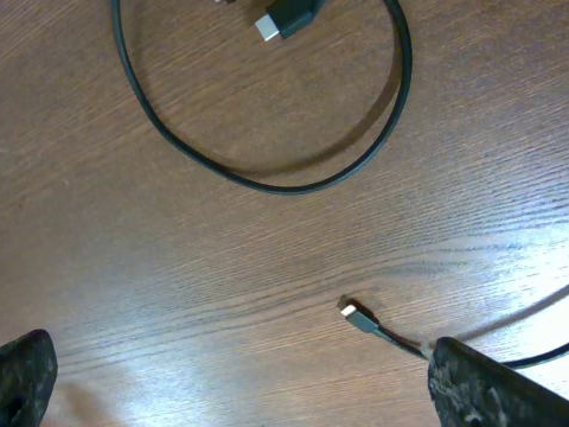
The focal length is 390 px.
### Would you say pixel (x=159, y=234) is behind pixel (x=461, y=189), depth-wise, from the camera's view?
Yes

### Report the depth value at pixel (x=423, y=199). No need to be exact. Tell me briefly.
Looks like 0.27 metres.

### I'd like the distance from the camera to pixel (x=503, y=237). No need to be exact. Tell me briefly.
Around 0.27 metres.

### I want to know how far pixel (x=413, y=126) is from the camera. No need to be exact. Answer in a sentence.
I'd estimate 0.25 metres.

